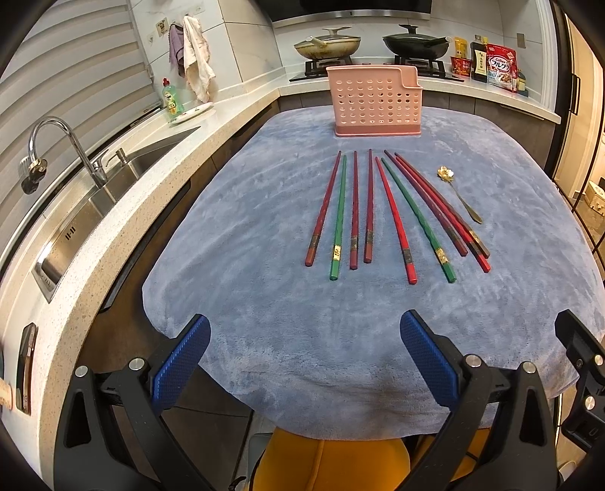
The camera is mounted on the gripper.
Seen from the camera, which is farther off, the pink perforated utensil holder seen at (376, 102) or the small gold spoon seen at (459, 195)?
the pink perforated utensil holder
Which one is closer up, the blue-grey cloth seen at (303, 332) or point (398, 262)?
the blue-grey cloth seen at (303, 332)
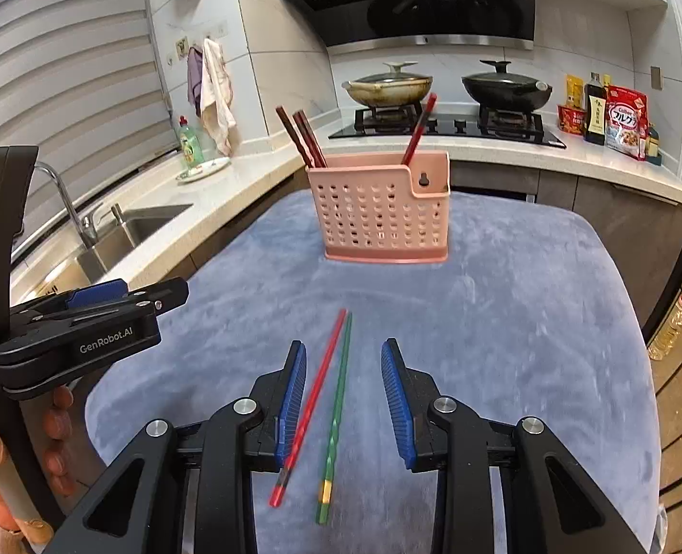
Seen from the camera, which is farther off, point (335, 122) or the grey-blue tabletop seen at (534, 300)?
point (335, 122)
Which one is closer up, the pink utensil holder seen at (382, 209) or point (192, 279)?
the pink utensil holder seen at (382, 209)
